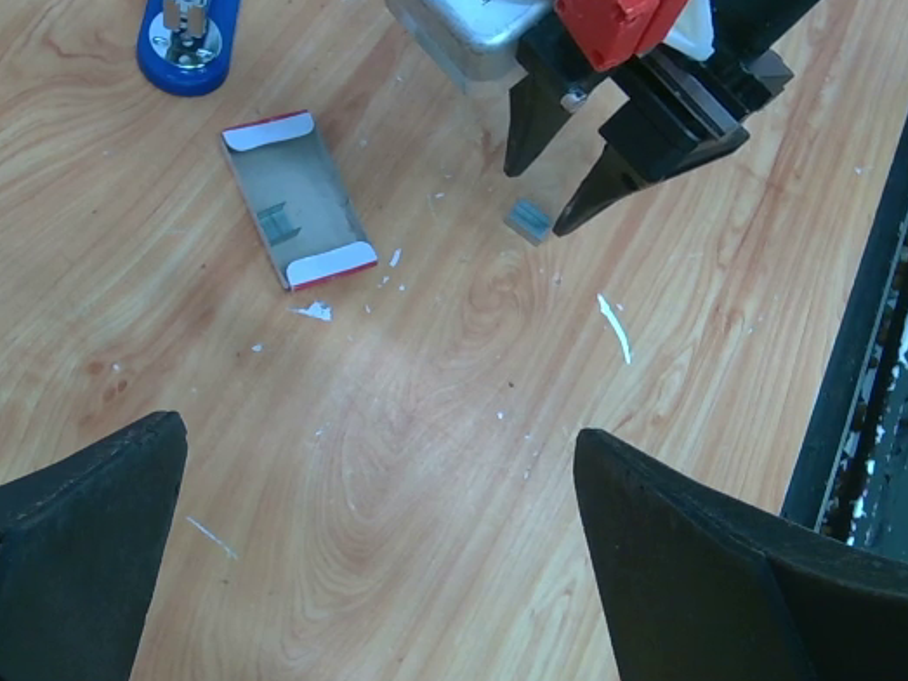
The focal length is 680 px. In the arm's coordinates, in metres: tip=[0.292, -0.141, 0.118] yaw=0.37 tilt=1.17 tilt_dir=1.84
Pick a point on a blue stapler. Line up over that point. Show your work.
Blue stapler: pixel (184, 46)
Where the gripper would land: (305, 482)
Gap right in the picture: about -0.061 m
Gap up in the picture: about 0.169 m
Picture right, in the arm's axes = (cos(yaw), sin(yaw)) = (cos(0.37), sin(0.37)) = (0.932, 0.362)
Picture up, in the arm's axes = (-sin(yaw), cos(yaw)) = (-0.362, 0.932)
Move = gap right * picture right + gap up * picture up = -0.061 * (0.932, 0.362) + 0.169 * (-0.362, 0.932) = (-0.118, 0.135) m
Target = tip + move = (0.292, -0.141) + (-0.118, 0.135) = (0.174, -0.006) m
Distance to move = sqrt((-0.118)^2 + 0.135^2) = 0.179 m
Lined up to begin with (within 0.02 m)? 0.179 >= 0.02, so no
